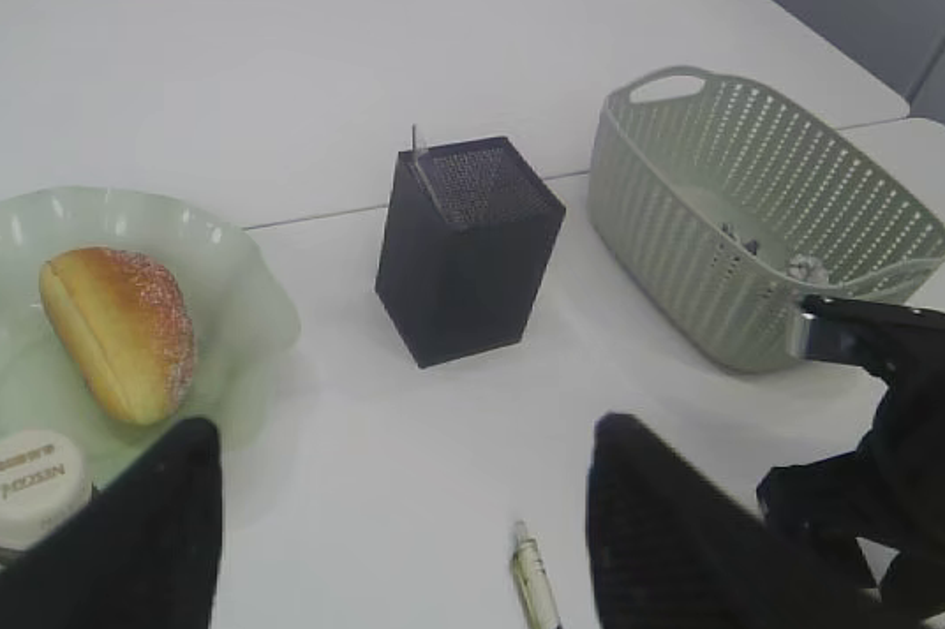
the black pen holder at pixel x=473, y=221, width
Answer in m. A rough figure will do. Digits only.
0.09
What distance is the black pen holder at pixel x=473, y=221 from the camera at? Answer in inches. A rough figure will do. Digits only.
18
